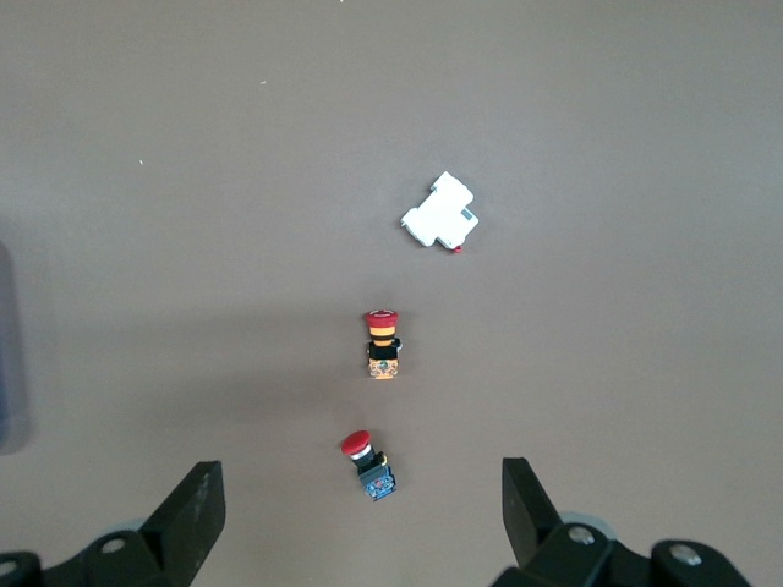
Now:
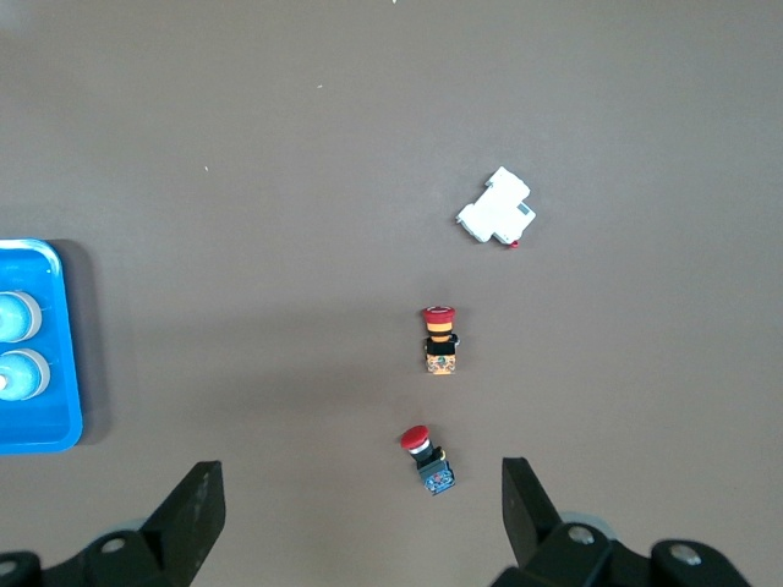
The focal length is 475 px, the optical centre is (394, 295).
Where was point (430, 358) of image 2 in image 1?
[372, 363]
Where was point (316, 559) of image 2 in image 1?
[253, 569]
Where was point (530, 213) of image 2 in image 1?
[473, 218]
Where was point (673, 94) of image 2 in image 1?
[612, 108]
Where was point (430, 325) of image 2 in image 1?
[372, 329]
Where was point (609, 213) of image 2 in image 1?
[551, 221]
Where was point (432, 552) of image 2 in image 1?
[373, 558]
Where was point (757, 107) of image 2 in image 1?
[688, 124]
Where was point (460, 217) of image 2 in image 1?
[404, 220]
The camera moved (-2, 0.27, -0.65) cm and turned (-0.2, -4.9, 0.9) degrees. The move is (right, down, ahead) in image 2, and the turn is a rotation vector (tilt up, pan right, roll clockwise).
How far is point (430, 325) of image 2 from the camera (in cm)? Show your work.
In image 1: (372, 329)
Lens distortion: small
Without the rotation = (372, 329) rotated by (0.2, 4.9, -0.9) degrees = (413, 327)
Disparity in x = 413 - 430 = -17 px
Pixels from centre = 413 - 394 = 19 px
Depth = (focal length * move right - pixels from centre * move ahead) / disparity = (475 * (-2) - 19 * (-0.65)) / (-17) = (-950 - (-12.35)) / (-17) = -937.65 / (-17) = 55.2 cm
